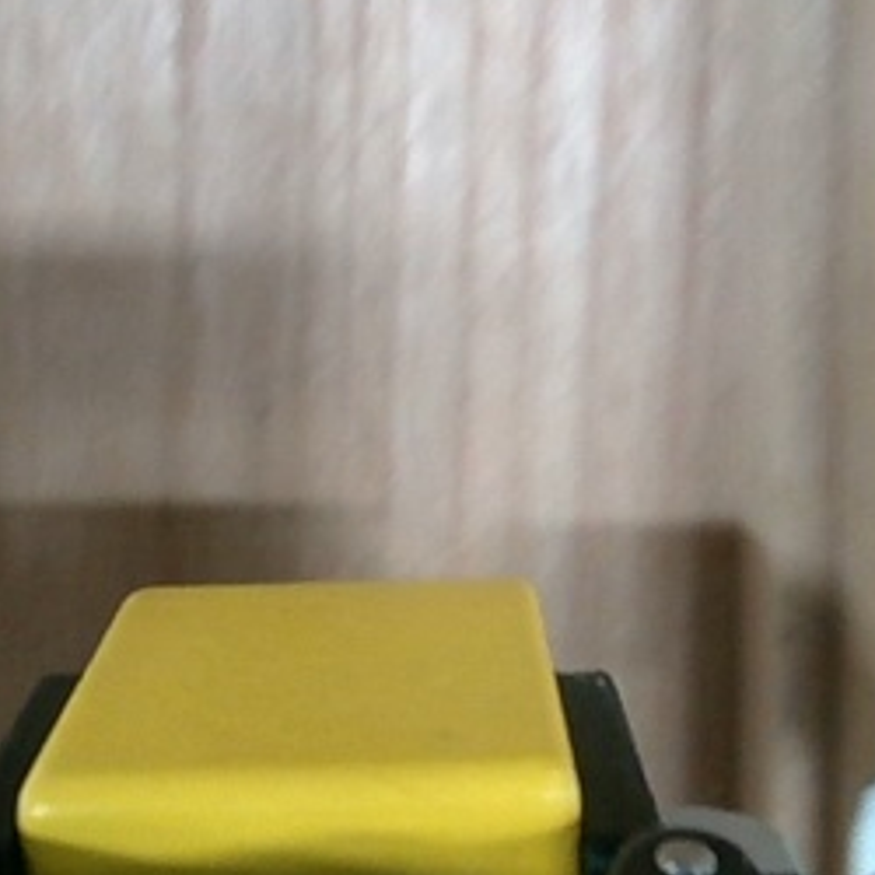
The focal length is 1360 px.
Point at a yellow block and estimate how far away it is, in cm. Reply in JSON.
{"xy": [302, 796], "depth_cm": 11.4}
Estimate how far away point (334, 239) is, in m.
0.212
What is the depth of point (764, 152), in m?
0.197
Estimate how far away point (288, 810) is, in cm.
11.3
